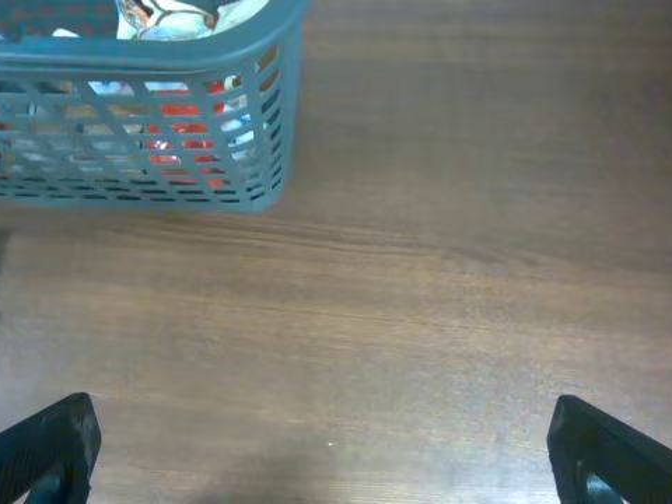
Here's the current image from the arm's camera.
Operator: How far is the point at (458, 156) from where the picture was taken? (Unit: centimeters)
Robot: Approx. 53.6 centimeters
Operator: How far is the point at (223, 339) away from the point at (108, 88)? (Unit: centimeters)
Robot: Approx. 26.5 centimeters
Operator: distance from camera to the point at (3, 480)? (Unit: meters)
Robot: Approx. 0.067 meters
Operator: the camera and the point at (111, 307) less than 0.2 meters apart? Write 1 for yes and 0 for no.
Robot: 0
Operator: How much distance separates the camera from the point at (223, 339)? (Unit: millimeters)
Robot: Approx. 462 millimeters
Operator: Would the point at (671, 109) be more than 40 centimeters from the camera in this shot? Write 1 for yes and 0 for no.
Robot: 1
